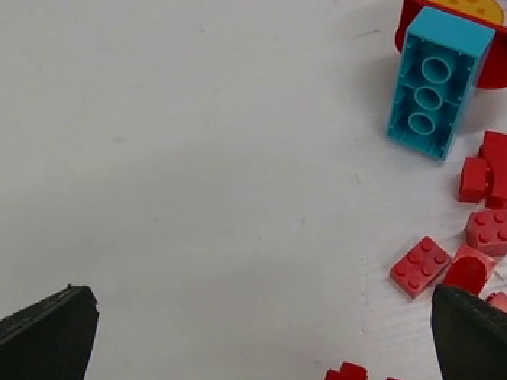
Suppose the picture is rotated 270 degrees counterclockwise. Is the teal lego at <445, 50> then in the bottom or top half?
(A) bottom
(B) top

(A)

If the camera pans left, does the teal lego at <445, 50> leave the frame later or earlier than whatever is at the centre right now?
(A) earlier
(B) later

(A)

